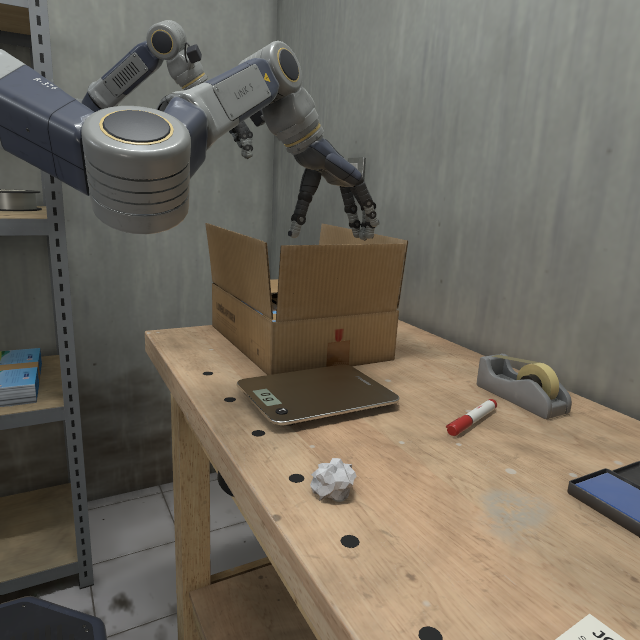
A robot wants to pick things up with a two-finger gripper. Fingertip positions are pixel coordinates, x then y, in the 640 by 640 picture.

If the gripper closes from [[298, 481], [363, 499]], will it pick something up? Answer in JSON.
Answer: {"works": true}

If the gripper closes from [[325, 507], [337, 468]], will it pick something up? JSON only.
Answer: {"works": true}

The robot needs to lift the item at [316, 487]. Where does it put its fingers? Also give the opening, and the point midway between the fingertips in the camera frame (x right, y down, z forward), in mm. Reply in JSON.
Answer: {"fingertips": [[301, 484], [364, 489]], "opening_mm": 71, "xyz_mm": [15, 187, 574]}

